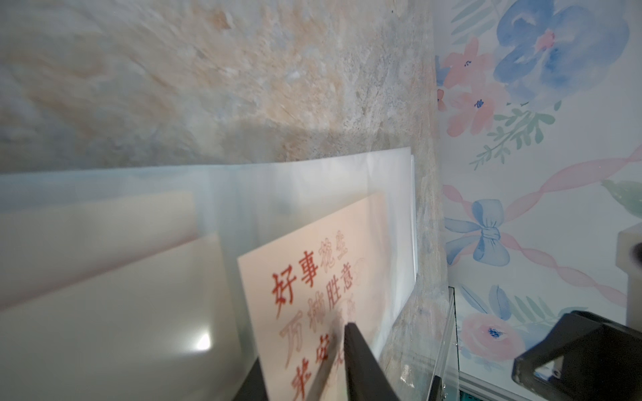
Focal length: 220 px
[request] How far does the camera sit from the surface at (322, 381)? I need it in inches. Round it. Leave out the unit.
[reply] 4
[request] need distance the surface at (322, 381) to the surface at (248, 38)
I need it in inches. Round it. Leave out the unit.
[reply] 6
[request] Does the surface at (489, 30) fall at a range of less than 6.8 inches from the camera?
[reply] nope
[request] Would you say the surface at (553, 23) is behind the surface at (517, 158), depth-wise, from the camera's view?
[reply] nope
